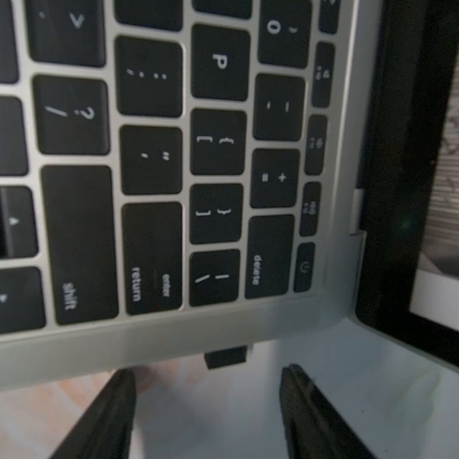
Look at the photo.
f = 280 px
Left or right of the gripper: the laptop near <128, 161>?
left

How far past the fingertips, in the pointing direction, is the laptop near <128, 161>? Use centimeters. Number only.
0.6

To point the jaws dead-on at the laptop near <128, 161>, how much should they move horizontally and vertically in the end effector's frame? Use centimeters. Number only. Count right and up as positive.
(-1.8, 6.8)

